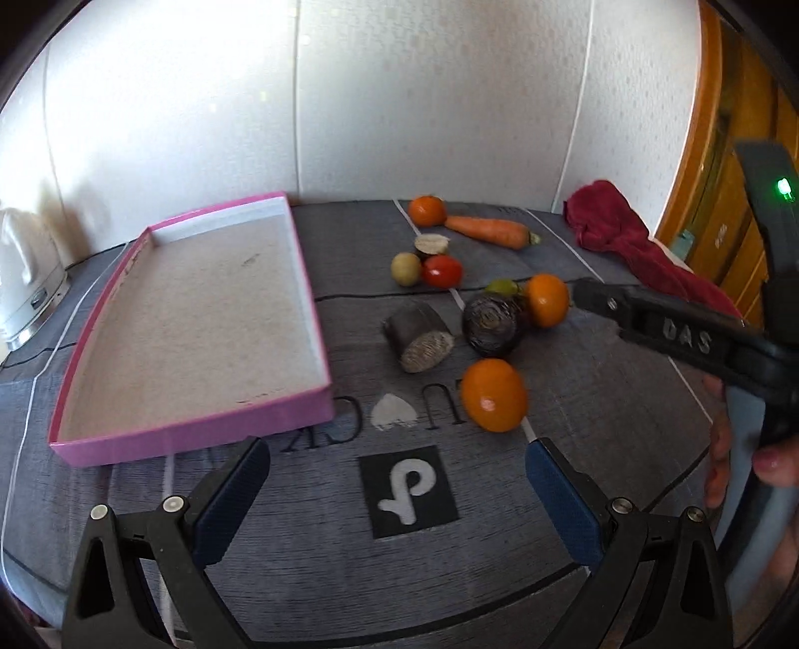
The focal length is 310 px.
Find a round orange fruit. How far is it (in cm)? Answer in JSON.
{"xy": [492, 388], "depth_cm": 14.4}
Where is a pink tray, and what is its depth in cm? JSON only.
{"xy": [200, 345], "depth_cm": 18.0}
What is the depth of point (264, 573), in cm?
9.7
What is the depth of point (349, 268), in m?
0.25
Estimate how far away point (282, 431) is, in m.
0.14
